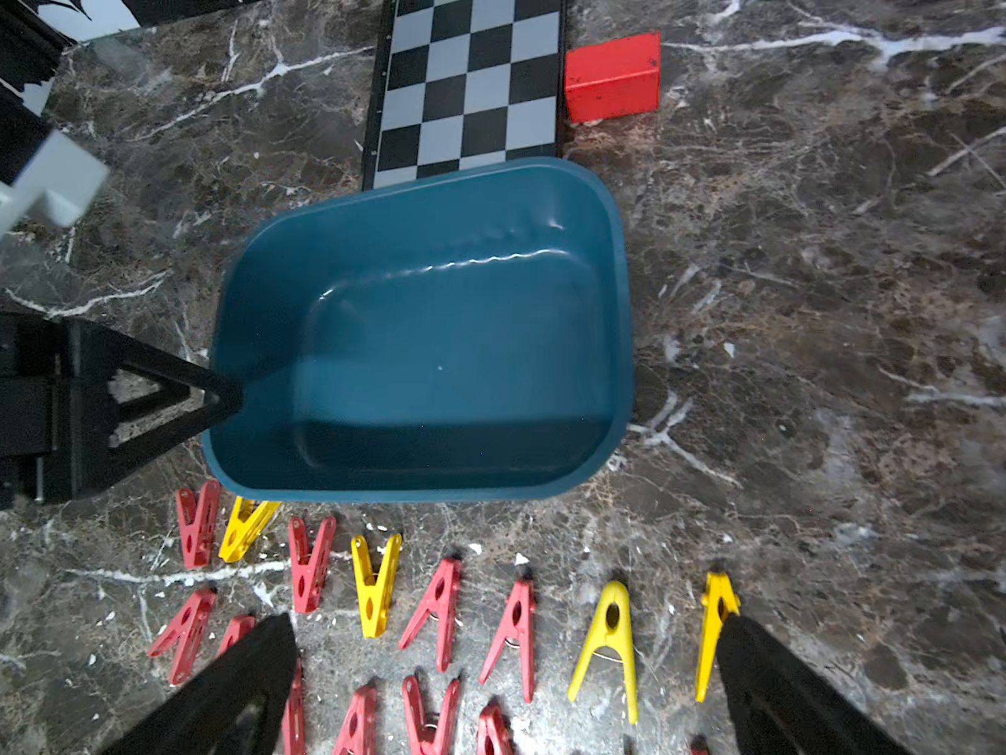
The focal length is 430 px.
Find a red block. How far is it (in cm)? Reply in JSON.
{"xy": [613, 72], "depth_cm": 26.8}
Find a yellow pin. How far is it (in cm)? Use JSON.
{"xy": [608, 634], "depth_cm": 21.6}
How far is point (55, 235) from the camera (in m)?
0.447
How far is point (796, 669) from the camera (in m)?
0.076
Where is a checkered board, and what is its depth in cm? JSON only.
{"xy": [465, 90], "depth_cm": 29.6}
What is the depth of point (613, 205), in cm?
21.1
